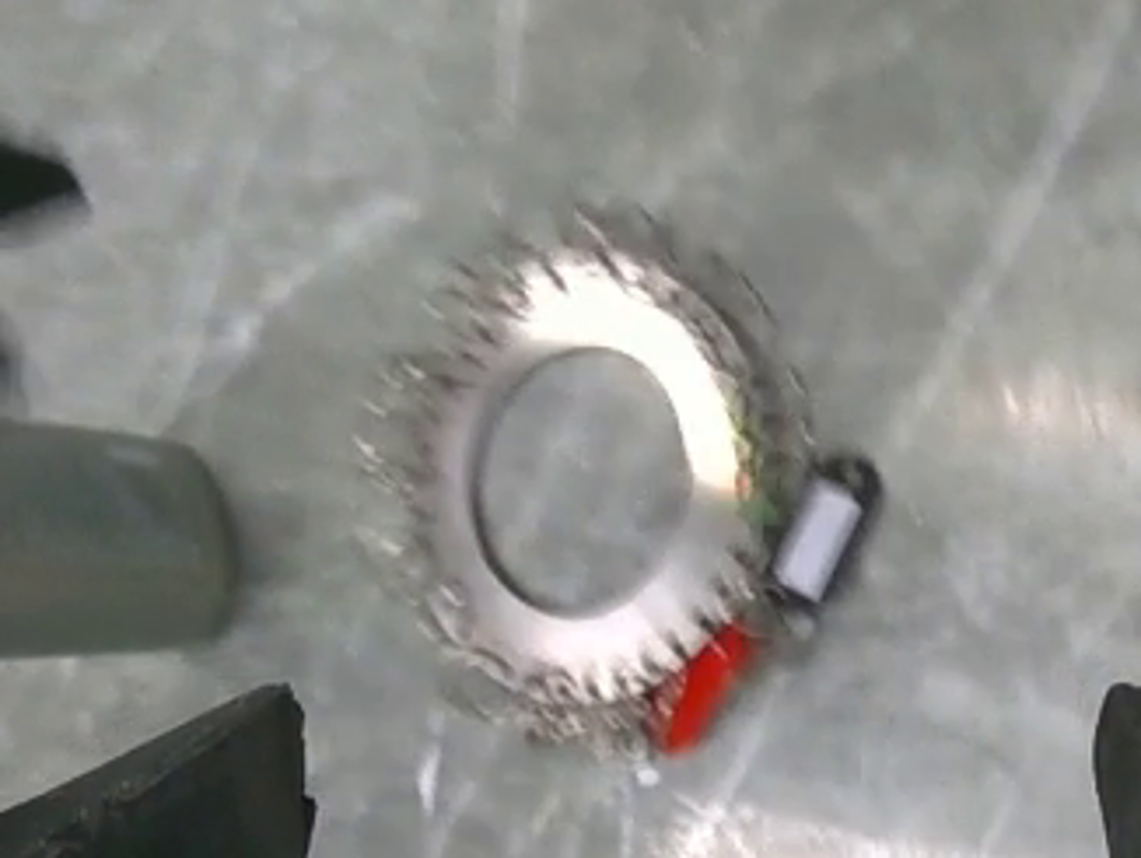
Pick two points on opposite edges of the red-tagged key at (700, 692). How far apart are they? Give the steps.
True size: about 4.5 cm
Opposite edges: (656, 748), (748, 633)
Apparent size = sqrt((748 - 656)^2 + (748 - 633)^2) = 147 px
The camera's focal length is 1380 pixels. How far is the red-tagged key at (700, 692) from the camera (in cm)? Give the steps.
Depth = focal length * true size / apparent size = 1380 * 4.5 / 147 = 42.2 cm
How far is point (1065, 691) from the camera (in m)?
0.363
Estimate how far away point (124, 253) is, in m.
0.547
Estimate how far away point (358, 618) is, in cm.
48.1
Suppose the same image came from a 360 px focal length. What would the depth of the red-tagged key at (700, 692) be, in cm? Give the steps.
Depth = focal length * true size / apparent size = 360 * 4.5 / 147 = 11.0 cm
